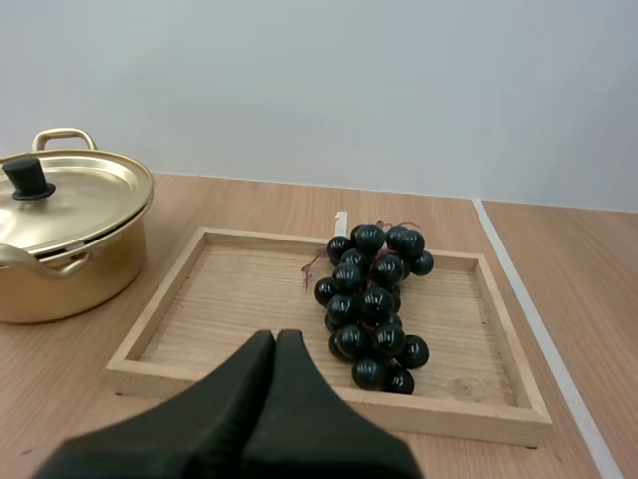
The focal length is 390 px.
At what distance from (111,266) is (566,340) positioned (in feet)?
1.147

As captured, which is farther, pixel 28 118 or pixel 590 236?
pixel 28 118

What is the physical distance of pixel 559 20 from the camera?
1.197 feet

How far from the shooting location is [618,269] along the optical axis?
0.370 meters

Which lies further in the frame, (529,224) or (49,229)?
(529,224)

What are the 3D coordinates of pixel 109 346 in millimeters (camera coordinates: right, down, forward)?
(-151, 73, 270)

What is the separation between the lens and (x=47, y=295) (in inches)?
10.25

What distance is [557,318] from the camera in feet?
1.027

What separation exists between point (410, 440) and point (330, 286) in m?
0.106

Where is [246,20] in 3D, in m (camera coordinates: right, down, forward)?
(-0.078, -0.225, 0.387)

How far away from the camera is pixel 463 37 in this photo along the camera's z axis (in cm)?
38.0

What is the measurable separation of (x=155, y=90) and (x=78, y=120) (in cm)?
11.4

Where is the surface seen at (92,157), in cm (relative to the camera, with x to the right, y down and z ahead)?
(-21.2, -7.9, 35.2)

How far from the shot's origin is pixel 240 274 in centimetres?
32.7

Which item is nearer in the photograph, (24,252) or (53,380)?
(24,252)

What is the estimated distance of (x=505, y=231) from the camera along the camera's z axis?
0.420 m

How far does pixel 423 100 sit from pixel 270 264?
0.246 meters

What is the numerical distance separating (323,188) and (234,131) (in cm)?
12.6

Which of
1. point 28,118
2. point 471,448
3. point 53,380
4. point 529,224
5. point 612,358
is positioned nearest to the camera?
point 471,448

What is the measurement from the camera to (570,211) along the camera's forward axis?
0.463 meters

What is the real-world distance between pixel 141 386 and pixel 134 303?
9.0cm

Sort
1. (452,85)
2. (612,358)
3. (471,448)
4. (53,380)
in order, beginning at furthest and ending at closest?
(452,85), (612,358), (53,380), (471,448)

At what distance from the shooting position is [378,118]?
0.433 m
